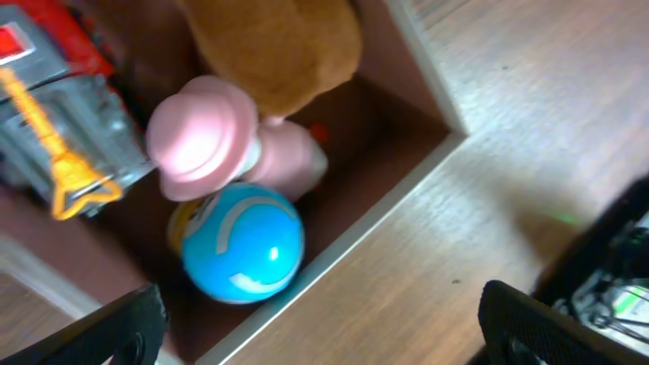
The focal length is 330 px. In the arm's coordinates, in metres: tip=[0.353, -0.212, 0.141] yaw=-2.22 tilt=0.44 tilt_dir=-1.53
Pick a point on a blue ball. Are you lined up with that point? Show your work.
Blue ball: at (244, 234)
Going straight down, the gripper lands at: (278, 234)
Error right in the image ≈ -0.015 m
Error up in the image ≈ 0.001 m
Image right, in the arm's axes = (cos(yaw), sin(yaw)) = (cos(-2.22), sin(-2.22)) = (-0.605, -0.797)
Image up, in the arm's axes = (-sin(yaw), cos(yaw)) = (0.797, -0.605)
Move = error right × image right + error up × image up = -0.015 × (-0.605, -0.797) + 0.001 × (0.797, -0.605) = (0.010, 0.011) m
New position = tip + move = (0.353, -0.212) + (0.010, 0.011) = (0.363, -0.201) m
Length of the move = √(0.010² + 0.011²) = 0.015 m
Lined up (within 0.02 m)? 0.015 < 0.02, so yes
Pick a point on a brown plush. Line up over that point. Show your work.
Brown plush: at (280, 45)
Going straight down, the gripper lands at: (278, 234)
Error right in the image ≈ 0.005 m
Error up in the image ≈ 0.086 m
Image right, in the arm's axes = (cos(yaw), sin(yaw)) = (cos(-2.22), sin(-2.22)) = (-0.605, -0.797)
Image up, in the arm's axes = (-sin(yaw), cos(yaw)) = (0.797, -0.605)
Move = error right × image right + error up × image up = 0.005 × (-0.605, -0.797) + 0.086 × (0.797, -0.605) = (0.066, -0.056) m
New position = tip + move = (0.353, -0.212) + (0.066, -0.056) = (0.419, -0.268) m
Length of the move = √(0.066² + (-0.056)²) = 0.087 m
Lined up before the move (within 0.02 m)? 0.087 ≥ 0.02, so no
